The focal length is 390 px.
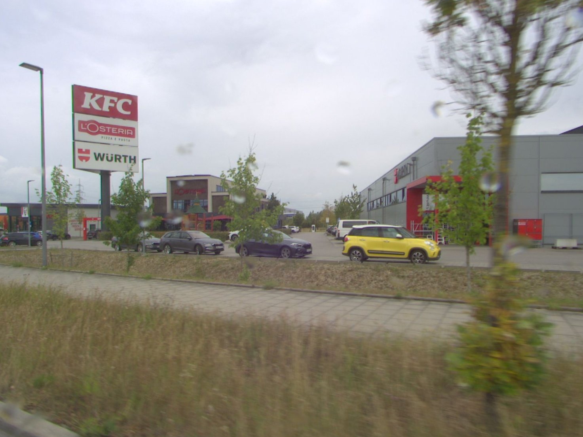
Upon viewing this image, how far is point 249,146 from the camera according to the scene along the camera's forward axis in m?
14.8

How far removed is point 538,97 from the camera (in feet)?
8.43

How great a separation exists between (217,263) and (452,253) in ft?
41.7

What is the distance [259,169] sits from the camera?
15087mm

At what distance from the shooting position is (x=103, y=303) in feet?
22.3

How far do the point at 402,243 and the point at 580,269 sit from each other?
21.1 ft

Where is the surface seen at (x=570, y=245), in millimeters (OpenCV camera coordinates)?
(16032, 1516, 22920)

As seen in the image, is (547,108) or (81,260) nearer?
(547,108)

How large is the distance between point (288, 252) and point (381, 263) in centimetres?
494

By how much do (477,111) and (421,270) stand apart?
13212 millimetres

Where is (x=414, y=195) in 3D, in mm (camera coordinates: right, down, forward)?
(9098, -1586, 29260)

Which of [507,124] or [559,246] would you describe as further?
[559,246]

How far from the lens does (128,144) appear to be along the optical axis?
53.7 meters

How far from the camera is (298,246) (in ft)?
64.2

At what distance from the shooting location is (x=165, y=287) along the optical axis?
921 centimetres

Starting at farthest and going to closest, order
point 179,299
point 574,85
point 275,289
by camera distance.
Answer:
point 275,289 > point 179,299 > point 574,85

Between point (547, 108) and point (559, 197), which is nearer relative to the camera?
point (547, 108)

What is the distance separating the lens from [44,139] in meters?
14.2

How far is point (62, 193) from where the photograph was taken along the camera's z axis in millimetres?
22532

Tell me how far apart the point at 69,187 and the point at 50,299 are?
17.7 meters

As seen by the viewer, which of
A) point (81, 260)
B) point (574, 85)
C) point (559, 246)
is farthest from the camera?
point (81, 260)

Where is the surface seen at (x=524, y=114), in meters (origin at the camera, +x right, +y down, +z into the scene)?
(1.50, -0.64, 2.57)

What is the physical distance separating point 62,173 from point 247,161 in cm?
1402
